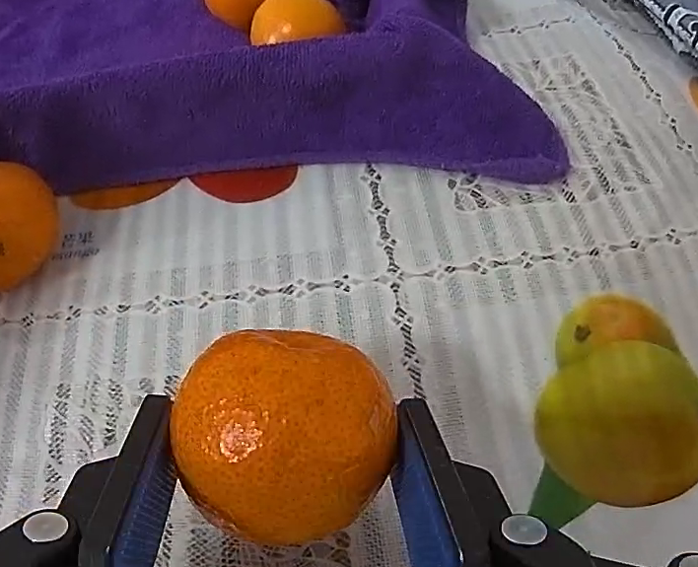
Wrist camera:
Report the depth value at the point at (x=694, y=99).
218 mm
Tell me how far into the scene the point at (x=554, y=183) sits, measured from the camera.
195 mm
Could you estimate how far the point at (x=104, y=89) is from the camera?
174 mm
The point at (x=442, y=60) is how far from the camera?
181 mm
